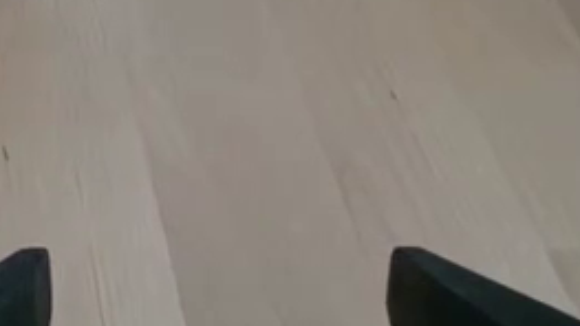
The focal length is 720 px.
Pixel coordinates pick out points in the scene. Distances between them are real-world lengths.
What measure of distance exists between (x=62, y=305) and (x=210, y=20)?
9.4 centimetres

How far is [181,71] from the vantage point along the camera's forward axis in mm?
192

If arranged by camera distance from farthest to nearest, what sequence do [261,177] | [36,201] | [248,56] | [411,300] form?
[248,56]
[261,177]
[36,201]
[411,300]

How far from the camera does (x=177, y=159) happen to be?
177mm

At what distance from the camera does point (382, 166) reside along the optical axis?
0.192m

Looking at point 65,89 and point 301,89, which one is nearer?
point 65,89

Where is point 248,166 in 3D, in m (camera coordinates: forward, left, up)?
(0.181, 0.011, -0.001)

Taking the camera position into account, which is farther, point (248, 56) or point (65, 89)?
point (248, 56)

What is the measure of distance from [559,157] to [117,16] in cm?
12.6

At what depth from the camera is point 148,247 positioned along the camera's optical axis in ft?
0.532

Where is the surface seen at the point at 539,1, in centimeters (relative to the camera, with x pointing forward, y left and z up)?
(24.4, -7.6, 5.1)

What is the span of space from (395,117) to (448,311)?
0.113 meters

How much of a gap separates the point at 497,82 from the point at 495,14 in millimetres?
28

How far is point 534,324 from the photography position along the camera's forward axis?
0.278ft

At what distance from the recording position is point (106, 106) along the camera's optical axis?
0.180 metres

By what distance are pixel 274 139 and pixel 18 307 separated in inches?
4.41

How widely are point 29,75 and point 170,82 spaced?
37 millimetres

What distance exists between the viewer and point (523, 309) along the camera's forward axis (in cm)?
8.9

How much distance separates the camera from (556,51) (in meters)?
0.232

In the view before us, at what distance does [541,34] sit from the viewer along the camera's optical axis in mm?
235

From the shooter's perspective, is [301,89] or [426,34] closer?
[301,89]

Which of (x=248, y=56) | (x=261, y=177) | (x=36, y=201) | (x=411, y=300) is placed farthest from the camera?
(x=248, y=56)

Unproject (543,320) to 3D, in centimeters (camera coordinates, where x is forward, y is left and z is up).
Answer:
(8.7, -2.8, -1.8)
